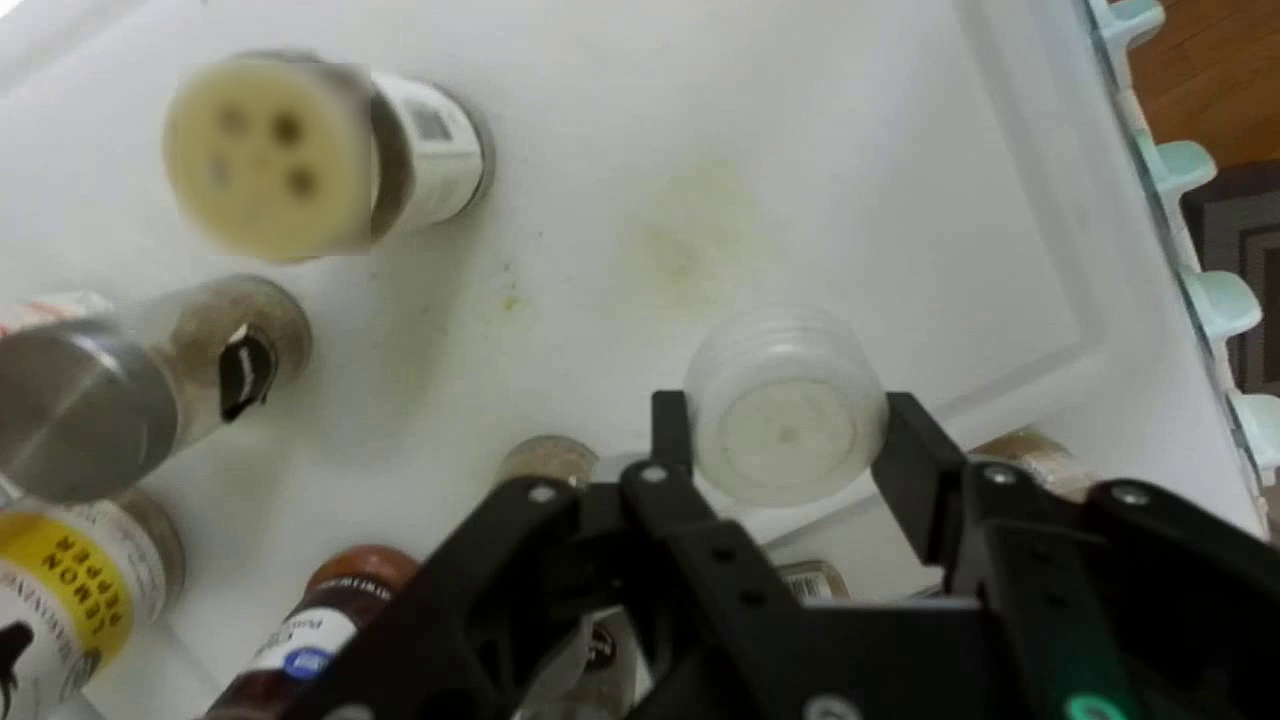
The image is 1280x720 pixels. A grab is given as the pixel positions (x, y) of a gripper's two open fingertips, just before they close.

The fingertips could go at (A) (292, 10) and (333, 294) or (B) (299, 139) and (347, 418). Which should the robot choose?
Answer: A

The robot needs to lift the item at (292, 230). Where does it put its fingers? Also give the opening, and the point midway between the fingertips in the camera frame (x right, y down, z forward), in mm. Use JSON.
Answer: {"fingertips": [[312, 10], [345, 293]], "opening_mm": 62, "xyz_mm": [-72, -46, 167]}

